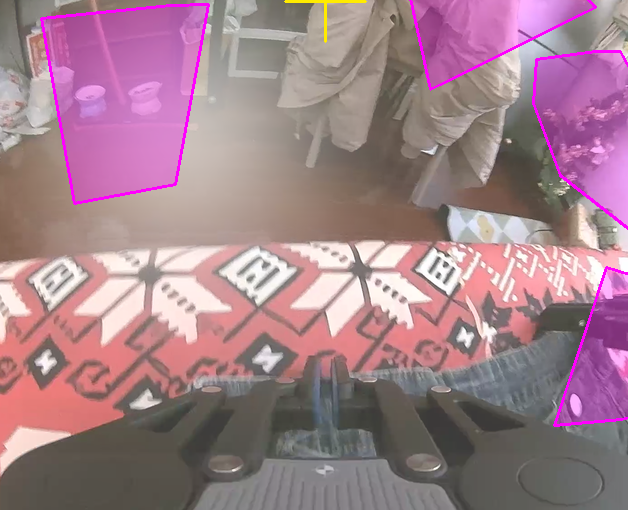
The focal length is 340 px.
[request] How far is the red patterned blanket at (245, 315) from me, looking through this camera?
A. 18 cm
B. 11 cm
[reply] A
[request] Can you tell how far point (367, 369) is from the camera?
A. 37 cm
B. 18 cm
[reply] B
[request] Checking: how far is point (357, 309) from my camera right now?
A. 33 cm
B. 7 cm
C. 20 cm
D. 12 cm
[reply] C
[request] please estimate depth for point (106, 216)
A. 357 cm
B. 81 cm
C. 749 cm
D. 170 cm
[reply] B
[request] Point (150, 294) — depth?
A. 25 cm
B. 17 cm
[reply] B
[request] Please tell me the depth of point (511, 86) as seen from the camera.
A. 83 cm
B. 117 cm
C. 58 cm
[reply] C
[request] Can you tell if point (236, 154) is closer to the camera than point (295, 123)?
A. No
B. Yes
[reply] B
